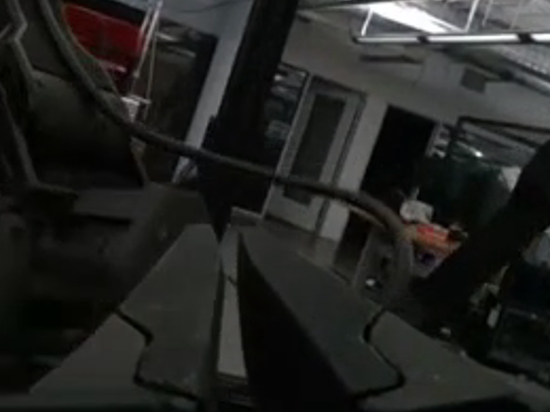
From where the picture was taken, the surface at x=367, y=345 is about 7.1 centimeters away.
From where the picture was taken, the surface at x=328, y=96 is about 521.5 centimeters away.
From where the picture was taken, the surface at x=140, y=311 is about 7.6 centimeters away.
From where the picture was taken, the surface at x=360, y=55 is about 522.7 centimeters away.
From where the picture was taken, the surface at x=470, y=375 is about 6.7 centimeters away.
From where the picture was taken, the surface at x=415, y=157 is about 520.7 centimeters away.
